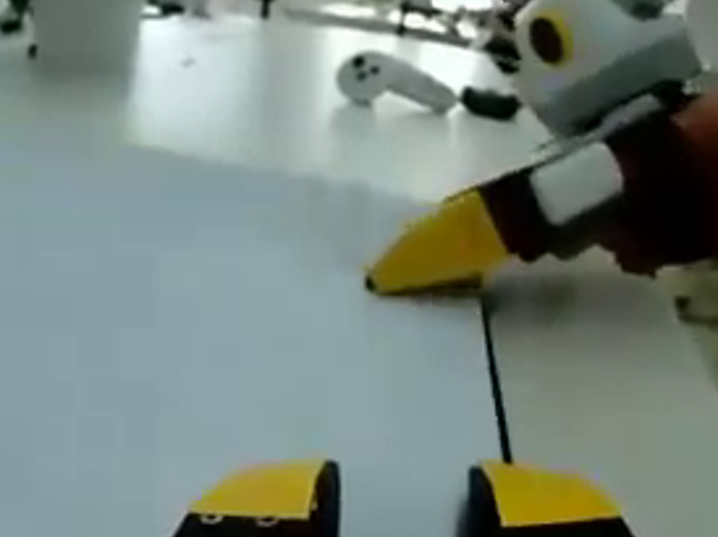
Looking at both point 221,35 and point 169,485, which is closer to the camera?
point 169,485

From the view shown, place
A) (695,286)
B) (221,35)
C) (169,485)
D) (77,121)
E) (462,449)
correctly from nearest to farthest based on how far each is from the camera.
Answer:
(169,485) → (462,449) → (77,121) → (221,35) → (695,286)

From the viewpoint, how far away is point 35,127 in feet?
1.157

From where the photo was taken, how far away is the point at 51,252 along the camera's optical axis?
0.203m

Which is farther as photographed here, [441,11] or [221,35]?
[441,11]

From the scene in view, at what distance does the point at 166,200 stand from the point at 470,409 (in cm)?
18.4

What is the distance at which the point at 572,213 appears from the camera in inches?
7.29

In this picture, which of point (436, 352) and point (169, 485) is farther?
point (436, 352)

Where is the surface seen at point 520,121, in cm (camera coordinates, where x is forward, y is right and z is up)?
(61.9, 18.9, 17.2)

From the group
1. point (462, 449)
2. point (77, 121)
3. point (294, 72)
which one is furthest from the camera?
point (294, 72)

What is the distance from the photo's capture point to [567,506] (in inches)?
3.67

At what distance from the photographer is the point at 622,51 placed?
0.661 ft

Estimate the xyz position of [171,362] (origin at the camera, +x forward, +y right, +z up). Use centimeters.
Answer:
(16.0, -5.7, -2.9)

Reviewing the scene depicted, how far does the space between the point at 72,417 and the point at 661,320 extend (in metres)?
0.235

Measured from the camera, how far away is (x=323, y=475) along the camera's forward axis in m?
0.109

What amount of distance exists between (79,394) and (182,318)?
50 mm

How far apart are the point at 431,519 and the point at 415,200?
0.735ft

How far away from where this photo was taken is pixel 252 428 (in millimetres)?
142

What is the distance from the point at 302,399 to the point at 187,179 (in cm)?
18.6

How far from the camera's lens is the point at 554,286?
0.243 metres

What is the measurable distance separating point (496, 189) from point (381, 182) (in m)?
0.158

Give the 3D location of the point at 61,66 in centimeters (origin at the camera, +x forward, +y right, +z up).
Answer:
(55.8, -35.5, 23.0)

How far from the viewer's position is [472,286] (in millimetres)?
231
